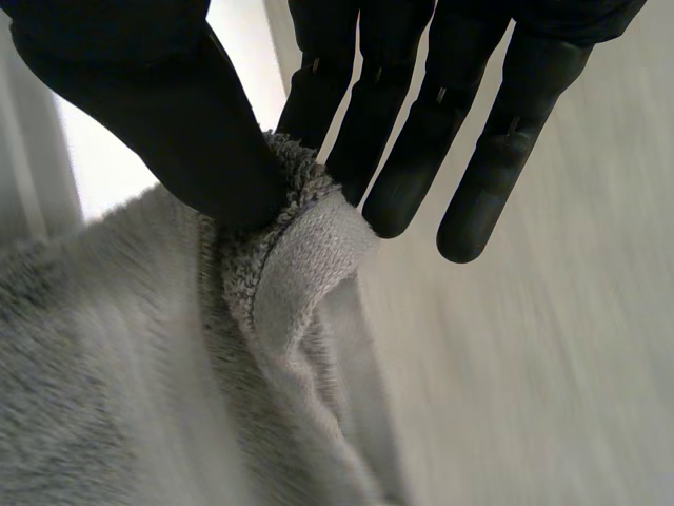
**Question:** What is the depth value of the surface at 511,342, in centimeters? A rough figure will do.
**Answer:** 58cm

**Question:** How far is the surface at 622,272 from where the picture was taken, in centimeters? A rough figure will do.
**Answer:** 54cm

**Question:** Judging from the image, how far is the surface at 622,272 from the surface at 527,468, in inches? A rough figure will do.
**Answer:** 12in

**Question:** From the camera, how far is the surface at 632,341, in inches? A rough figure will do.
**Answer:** 21in

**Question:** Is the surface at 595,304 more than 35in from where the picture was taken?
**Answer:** no

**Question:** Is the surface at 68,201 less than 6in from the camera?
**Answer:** no

